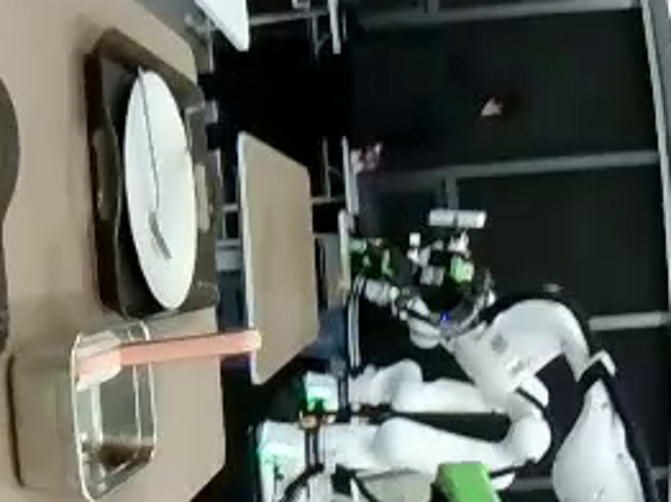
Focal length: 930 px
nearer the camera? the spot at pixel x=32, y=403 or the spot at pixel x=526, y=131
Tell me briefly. The spot at pixel x=32, y=403 is closer.
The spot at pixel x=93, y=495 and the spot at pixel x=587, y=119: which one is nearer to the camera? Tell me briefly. It looks like the spot at pixel x=93, y=495 is nearer.
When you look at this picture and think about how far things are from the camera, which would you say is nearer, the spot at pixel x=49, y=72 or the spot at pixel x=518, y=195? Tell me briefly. The spot at pixel x=49, y=72 is in front.
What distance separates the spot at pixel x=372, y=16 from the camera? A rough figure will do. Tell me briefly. Around 4.3 meters.
